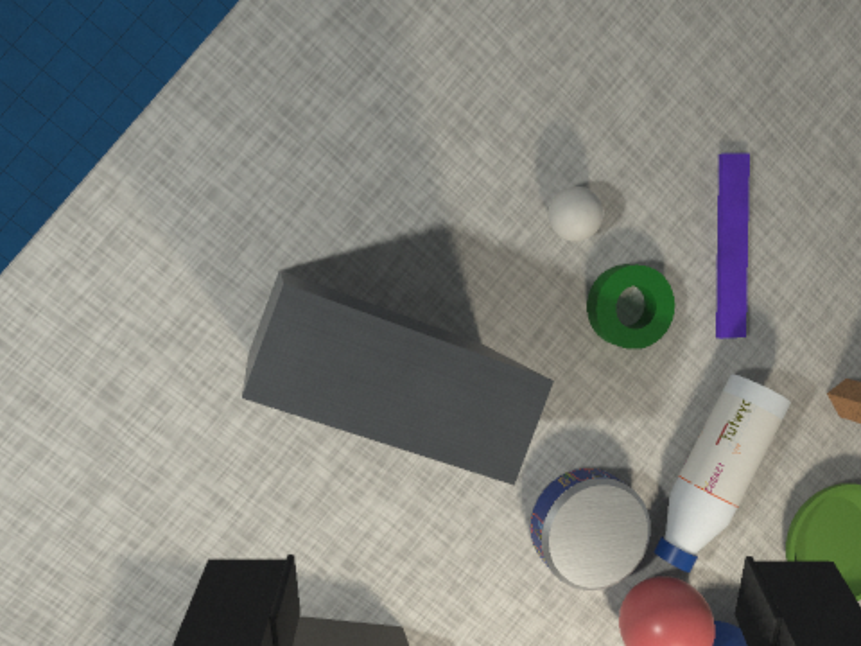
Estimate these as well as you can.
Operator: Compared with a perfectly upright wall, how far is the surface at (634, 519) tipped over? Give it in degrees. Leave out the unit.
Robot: 89
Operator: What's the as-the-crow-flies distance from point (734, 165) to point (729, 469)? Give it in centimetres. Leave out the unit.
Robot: 22.7
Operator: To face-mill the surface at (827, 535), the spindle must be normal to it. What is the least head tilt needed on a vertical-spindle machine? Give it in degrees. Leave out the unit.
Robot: 0
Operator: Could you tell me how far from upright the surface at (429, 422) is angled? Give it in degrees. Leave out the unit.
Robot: 90
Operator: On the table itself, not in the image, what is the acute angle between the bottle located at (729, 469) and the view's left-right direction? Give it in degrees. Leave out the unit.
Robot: 62
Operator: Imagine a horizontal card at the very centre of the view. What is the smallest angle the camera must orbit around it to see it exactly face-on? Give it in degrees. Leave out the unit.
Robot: 13
